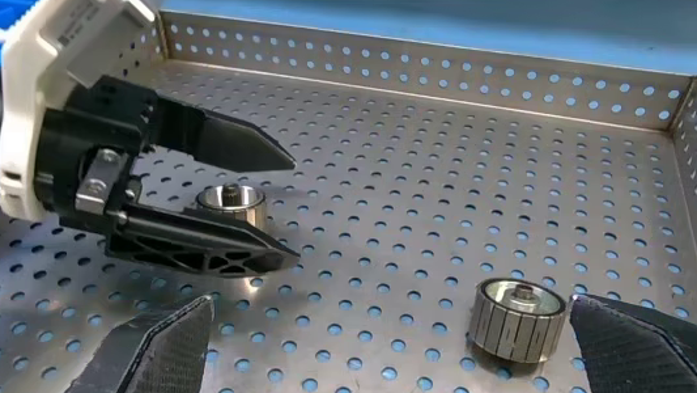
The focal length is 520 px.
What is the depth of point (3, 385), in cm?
21.1
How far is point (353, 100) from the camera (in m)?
0.384
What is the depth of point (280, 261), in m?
0.225
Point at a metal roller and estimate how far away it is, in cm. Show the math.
Pixel: (517, 316)
Opposite edges: (473, 312), (561, 329)
Apparent size = √((561 − 473)² + (329 − 312)²) = 90 px
Real size ≈ 3.4 cm
Distance from the camera = focal length × real size / apparent size = 520 × 3.4 / 90 = 19.6 cm
